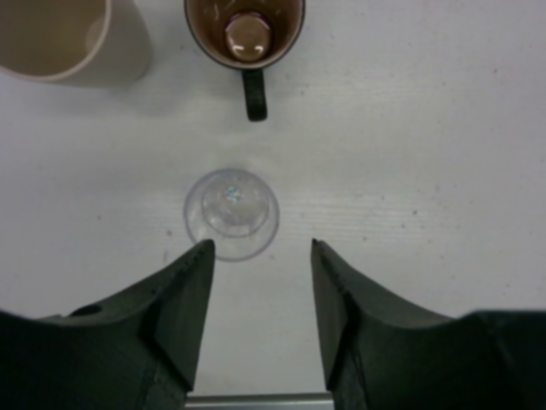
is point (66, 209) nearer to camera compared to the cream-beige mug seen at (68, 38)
no
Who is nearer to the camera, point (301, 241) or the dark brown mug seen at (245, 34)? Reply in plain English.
Of point (301, 241) and the dark brown mug seen at (245, 34), the lower depth value goes to the dark brown mug seen at (245, 34).
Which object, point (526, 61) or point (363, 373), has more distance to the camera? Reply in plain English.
Between point (526, 61) and point (363, 373), the one lying at greater depth is point (526, 61).
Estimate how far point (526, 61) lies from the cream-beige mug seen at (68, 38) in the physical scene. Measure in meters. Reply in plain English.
The straight-line distance between the cream-beige mug seen at (68, 38) and point (526, 61) is 0.357 m.
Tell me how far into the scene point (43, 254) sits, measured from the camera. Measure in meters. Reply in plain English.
From the lens, point (43, 254) is about 0.291 m away.
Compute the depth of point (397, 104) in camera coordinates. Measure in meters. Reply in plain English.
Point (397, 104) has a depth from the camera of 0.277 m.
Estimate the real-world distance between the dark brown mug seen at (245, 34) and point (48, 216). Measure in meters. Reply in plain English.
The dark brown mug seen at (245, 34) and point (48, 216) are 0.226 m apart.
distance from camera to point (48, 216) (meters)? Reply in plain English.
The photo places point (48, 216) at a depth of 0.284 m.
